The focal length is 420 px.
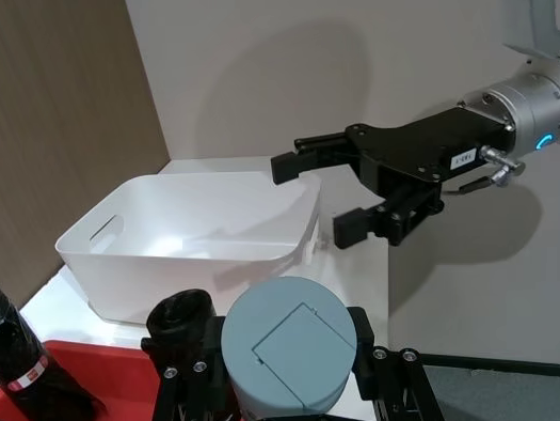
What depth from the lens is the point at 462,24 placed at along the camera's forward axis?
699 millimetres

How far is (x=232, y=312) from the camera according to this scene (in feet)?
0.538

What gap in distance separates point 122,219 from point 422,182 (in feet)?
1.573

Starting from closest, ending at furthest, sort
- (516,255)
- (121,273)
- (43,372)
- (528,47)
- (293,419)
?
(293,419), (528,47), (43,372), (121,273), (516,255)

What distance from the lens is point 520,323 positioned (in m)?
1.030

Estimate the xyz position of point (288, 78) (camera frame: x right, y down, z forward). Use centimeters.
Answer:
(1.6, -25.6, 80.7)

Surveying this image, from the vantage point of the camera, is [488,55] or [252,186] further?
[488,55]

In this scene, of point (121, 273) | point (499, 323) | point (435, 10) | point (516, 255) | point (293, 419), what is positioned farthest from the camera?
point (499, 323)

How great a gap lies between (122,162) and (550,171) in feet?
2.720

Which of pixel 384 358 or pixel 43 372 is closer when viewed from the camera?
pixel 384 358

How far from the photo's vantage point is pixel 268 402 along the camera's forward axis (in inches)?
5.93

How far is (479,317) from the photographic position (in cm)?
104.6

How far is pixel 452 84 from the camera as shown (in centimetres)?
75.6

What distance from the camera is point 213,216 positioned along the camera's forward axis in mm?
634

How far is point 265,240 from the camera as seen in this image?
0.639 metres

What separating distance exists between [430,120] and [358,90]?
52.8cm

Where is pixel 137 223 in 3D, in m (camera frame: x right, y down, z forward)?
(-0.216, 0.020, 0.631)

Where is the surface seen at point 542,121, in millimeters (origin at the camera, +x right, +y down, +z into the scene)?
(178, -61, 285)

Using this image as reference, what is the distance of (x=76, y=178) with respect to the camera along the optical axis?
68.1 centimetres

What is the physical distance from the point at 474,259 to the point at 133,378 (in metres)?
0.805

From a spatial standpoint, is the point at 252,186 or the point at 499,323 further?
the point at 499,323

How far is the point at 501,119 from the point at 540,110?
27 millimetres

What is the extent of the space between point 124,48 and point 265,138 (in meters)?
0.329
